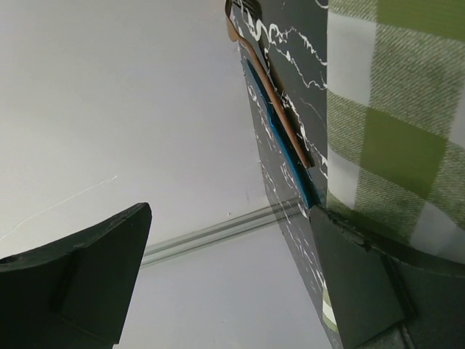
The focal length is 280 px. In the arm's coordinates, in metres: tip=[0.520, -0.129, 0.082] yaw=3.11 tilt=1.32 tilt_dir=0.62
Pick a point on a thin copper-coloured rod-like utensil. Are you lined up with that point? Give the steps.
Thin copper-coloured rod-like utensil: pixel (233, 34)
Spot straight below the gripper: (346, 177)
Gap right in the picture ≈ -0.169 m
Gap up in the picture ≈ -0.129 m, after correcting for the viewing angle (in raw pixels, the point is above the landing spot)
Picture right, in the arm's axes = (cos(yaw), sin(yaw)) = (cos(3.11), sin(3.11)) = (-1.000, 0.032)
Picture up, in the arm's axes = (-sin(yaw), cos(yaw)) = (-0.032, -1.000)
Move = gap right × picture right + gap up × picture up = -0.169 × (-1.000, 0.032) + (-0.129) × (-0.032, -1.000) = (0.173, 0.124) m
Goal = tip + move = (0.520, -0.129) + (0.173, 0.124) = (0.693, -0.005) m
Distance to move = √(0.173² + 0.124²) = 0.213 m
Lined up (within 0.02 m)? 0.213 ≥ 0.02, so no
